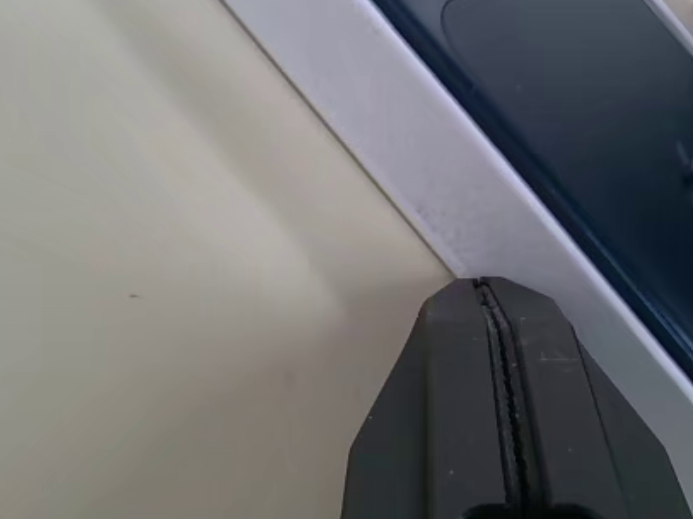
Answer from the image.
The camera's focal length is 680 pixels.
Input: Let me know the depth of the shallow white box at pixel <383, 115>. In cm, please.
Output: 10.3 centimetres
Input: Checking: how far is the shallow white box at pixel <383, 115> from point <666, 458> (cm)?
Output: 6.4 centimetres
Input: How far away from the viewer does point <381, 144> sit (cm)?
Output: 10.6 centimetres
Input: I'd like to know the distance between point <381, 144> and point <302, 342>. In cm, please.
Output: 3.3 centimetres
